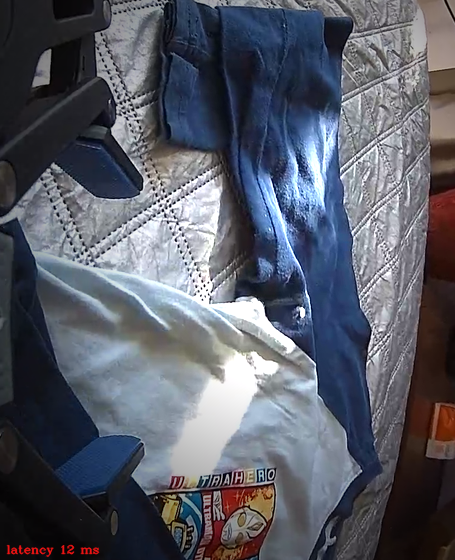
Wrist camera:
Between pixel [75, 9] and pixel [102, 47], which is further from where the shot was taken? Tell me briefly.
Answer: Pixel [102, 47] lies farther out.
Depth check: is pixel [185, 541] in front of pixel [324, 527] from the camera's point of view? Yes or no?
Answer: Yes.
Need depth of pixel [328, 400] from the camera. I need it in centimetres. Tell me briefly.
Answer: Pixel [328, 400] sits about 31.7 cm away.
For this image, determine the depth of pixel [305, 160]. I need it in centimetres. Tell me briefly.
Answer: 27.8 cm, roughly.
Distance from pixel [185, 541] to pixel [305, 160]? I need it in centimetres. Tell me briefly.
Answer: Somewhere around 23.6 cm.
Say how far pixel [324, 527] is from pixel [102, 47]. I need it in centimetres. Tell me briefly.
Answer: Approximately 36.6 cm.
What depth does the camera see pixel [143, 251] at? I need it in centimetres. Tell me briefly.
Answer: About 20.7 cm from the camera.
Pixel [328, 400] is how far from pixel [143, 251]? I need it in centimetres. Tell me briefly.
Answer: Looks like 18.7 cm.
